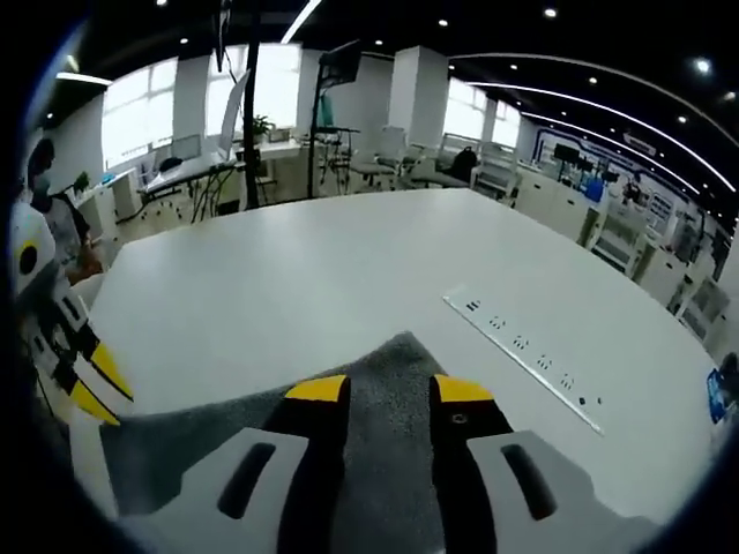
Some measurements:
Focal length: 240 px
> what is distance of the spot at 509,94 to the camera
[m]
Somewhere near 4.550 m.
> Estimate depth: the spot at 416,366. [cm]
22.6 cm or so.
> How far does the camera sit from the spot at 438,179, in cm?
Its depth is about 231.6 cm.
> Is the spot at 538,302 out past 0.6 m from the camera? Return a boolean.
False
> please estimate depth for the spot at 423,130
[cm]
Maybe 382.2 cm.
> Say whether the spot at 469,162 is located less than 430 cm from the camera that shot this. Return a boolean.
True
